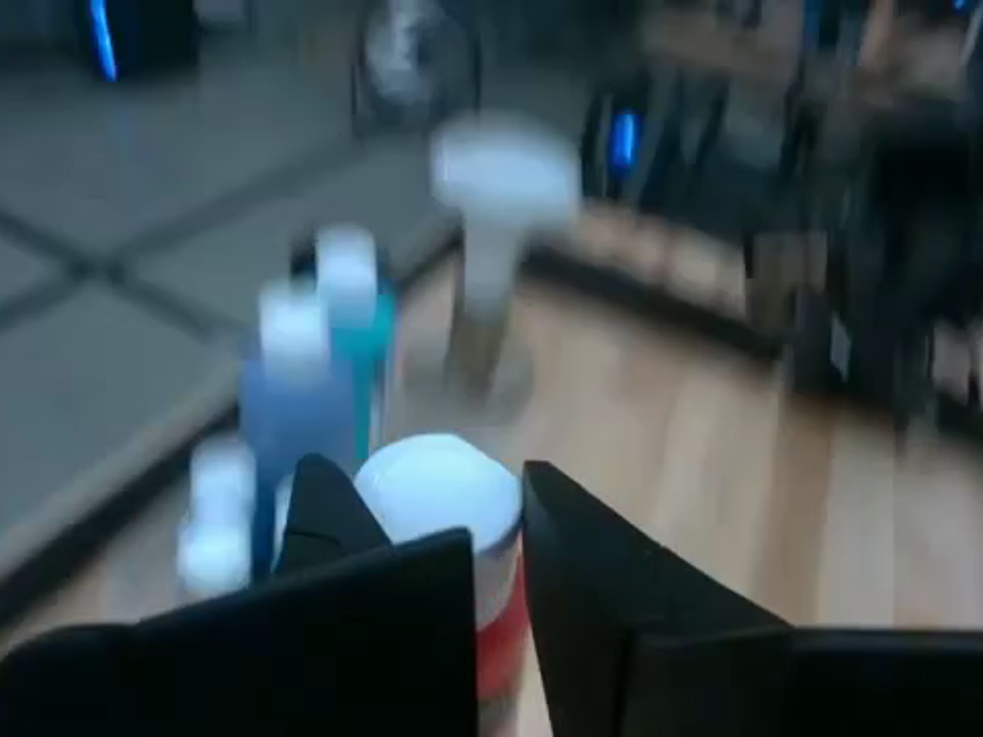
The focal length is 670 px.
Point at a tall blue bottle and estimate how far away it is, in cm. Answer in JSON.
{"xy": [295, 379], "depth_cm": 26.9}
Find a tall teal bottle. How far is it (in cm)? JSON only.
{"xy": [355, 295], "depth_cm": 30.2}
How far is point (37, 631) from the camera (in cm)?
31.6
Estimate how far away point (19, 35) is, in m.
3.123
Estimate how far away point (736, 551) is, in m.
0.409
